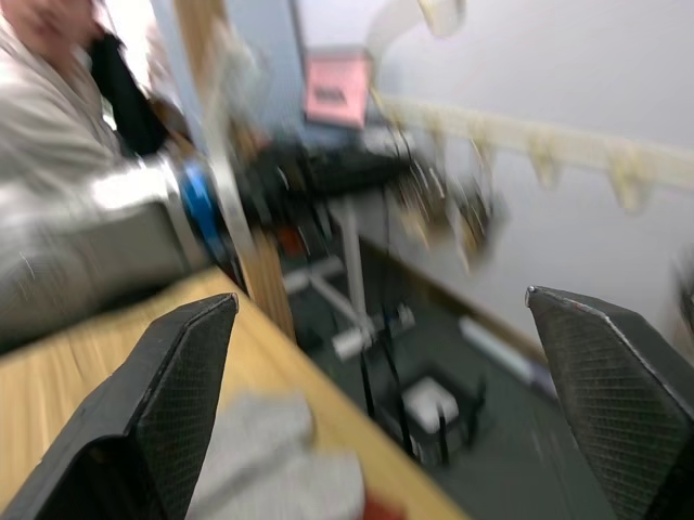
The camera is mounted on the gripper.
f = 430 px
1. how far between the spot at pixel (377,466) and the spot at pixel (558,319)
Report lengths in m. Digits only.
0.299
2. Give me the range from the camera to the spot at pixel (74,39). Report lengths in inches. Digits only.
34.9
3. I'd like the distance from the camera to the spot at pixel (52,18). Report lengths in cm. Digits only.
84.1
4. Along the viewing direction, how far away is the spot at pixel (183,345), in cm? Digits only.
7.3
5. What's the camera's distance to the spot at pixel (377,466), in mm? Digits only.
344
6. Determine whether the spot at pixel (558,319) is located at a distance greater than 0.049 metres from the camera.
yep
